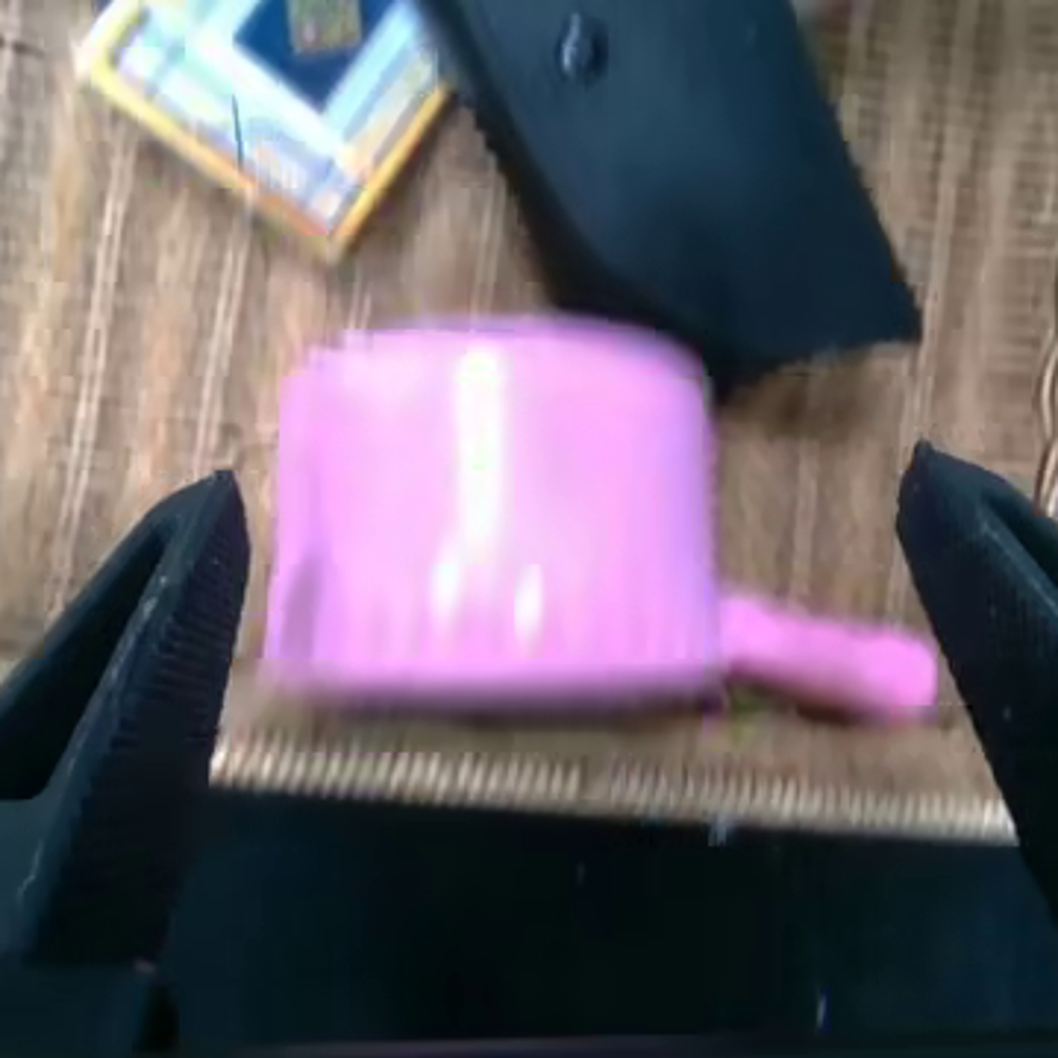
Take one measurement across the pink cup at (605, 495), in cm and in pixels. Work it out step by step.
True size ≈ 6.1 cm
Edge pixels: (599, 707), (610, 326)
Apparent size = √((610 − 599)² + (707 − 326)²) = 381 px
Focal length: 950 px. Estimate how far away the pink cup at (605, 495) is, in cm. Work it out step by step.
Depth = focal length × true size ÷ apparent size = 950 × 6.1 ÷ 381 = 15.2 cm
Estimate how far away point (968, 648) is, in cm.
10.7
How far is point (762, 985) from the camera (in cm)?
24.6
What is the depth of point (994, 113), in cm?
24.8
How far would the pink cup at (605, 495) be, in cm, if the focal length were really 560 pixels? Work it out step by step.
Depth = focal length × true size ÷ apparent size = 560 × 6.1 ÷ 381 = 9.0 cm
